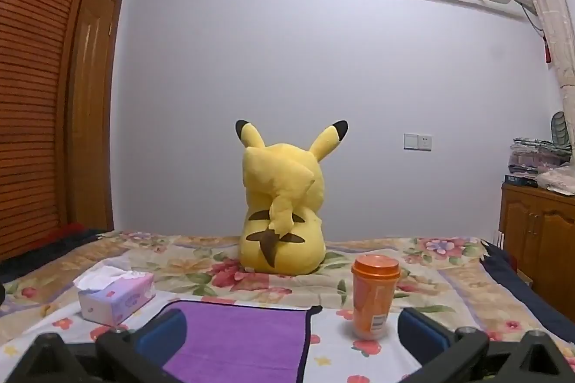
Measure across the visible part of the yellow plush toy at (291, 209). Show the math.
Physical size: about 35.6 cm
Endpoints: (291, 145), (291, 275)
Size in the image = 275 - 145 = 130 px
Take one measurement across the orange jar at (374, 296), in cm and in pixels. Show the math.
Physical size: about 6.5 cm
Endpoints: (353, 296), (393, 296)
Size in the image = 393 - 353 = 40 px
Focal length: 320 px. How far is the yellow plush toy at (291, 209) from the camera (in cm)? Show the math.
Distance = focal length * physical size / size in the image = 320 * 35.6 / 130 = 87.6 cm
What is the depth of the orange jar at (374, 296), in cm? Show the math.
Distance = focal length * physical size / size in the image = 320 * 6.5 / 40 = 52.0 cm
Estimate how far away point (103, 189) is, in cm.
183.9
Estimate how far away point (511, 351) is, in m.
0.075
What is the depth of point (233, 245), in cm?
108.1
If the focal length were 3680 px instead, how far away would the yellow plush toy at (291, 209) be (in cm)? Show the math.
Distance = focal length * physical size / size in the image = 3680 * 35.6 / 130 = 1007.8 cm
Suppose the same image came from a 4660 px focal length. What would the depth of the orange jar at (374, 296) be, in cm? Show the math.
Distance = focal length * physical size / size in the image = 4660 * 6.5 / 40 = 757.2 cm
